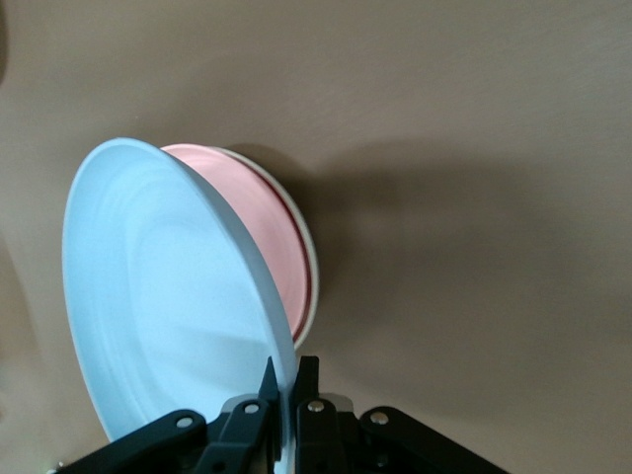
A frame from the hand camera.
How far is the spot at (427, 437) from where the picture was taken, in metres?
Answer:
0.10 metres
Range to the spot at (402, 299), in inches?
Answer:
11 inches
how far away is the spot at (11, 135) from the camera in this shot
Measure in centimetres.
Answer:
49 centimetres
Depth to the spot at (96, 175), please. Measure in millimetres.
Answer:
186 millimetres
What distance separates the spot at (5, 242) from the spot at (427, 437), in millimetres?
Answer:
692 millimetres
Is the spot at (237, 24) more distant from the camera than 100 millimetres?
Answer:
yep
